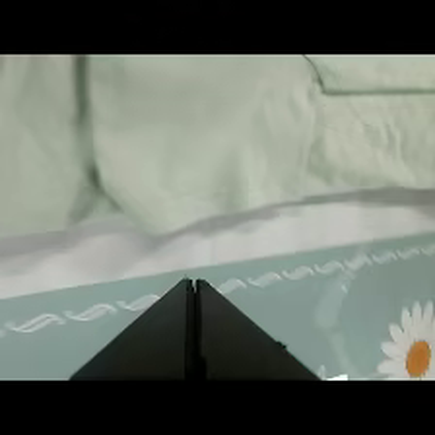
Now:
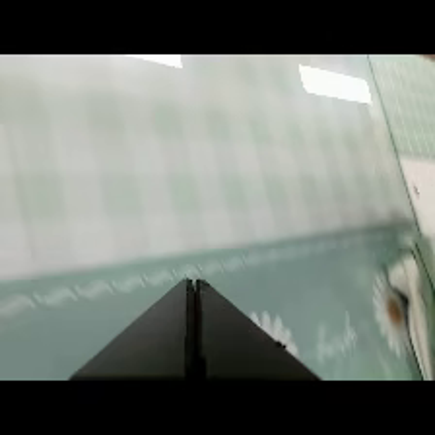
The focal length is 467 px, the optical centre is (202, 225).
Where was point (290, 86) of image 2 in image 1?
out of view
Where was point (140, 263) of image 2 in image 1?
[315, 256]
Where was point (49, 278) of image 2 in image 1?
[227, 273]
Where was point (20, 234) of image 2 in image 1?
[205, 226]
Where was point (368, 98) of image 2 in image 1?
out of view
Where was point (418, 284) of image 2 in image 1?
out of view
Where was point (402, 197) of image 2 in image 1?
out of view
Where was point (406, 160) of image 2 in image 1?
out of view
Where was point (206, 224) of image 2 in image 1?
[389, 210]
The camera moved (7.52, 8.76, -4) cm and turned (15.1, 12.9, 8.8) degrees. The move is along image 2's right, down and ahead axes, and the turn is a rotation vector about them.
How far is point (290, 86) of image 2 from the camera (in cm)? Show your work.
In image 1: out of view, so can't triangulate
Depth ≈ 68.3 cm
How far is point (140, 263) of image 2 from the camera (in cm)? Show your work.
In image 1: (315, 256)
Lens distortion: small
Corrected for the turn = (315, 256) rotated by (-15.1, -12.9, -8.8) degrees = (223, 372)
Shift in y = 372 − 263 = 109 px
Pixels from centre = 372 − 225 = 147 px
Depth = (focal length × move down − pixels from centre × move ahead) / shift = (467 × 8.76 − 147 × (-4)) / 109 = (4090.92 − (-588)) / 109 = 4678.92 / 109 = 42.9 cm
